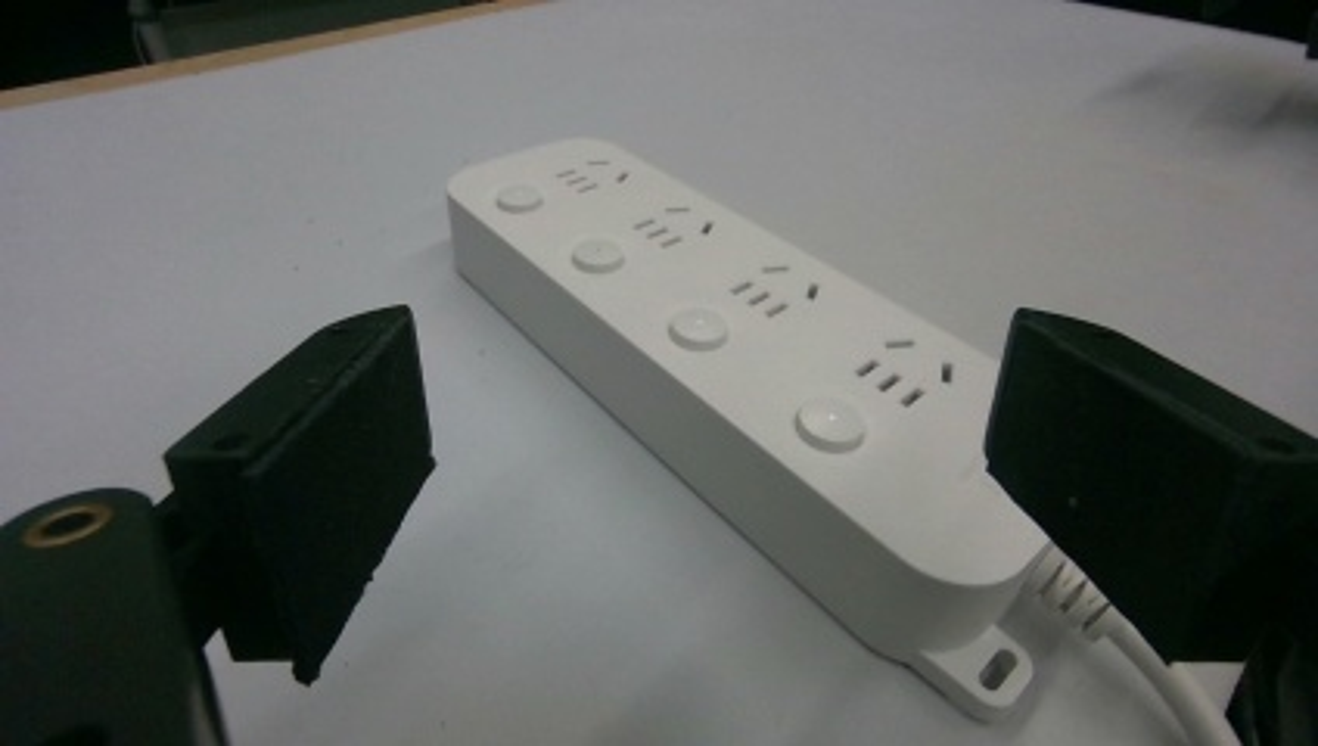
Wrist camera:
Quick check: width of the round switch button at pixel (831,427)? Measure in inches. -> About 0.6 inches.
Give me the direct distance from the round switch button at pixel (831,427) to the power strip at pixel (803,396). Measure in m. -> Roughly 0.012 metres.
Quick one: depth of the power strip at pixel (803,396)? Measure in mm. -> It's about 156 millimetres away.
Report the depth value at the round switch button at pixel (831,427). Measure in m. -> I'd estimate 0.146 metres.
